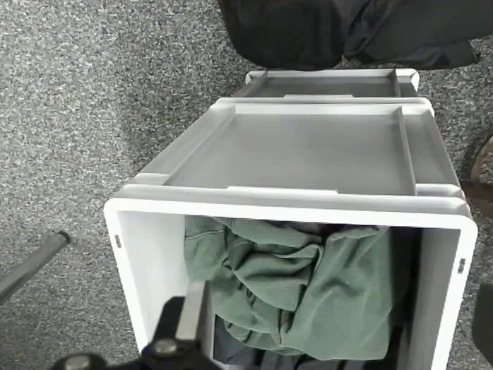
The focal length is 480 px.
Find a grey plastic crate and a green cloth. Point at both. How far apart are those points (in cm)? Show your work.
Grey plastic crate: pixel (386, 82), depth ~ 103.4 cm
Green cloth: pixel (301, 286), depth ~ 66.9 cm
Gap in the image plane ~ 45.8 cm
Depth gap = 103.4 - 66.9 = 36.5 cm
Straight-line distance = sqrt(gap in the image plane**2 + depth gap**2) = sqrt(45.8**2 + 36.5**2) = 58.6 cm
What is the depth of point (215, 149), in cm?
69.4
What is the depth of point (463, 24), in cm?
88.6
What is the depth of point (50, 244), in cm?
148.4
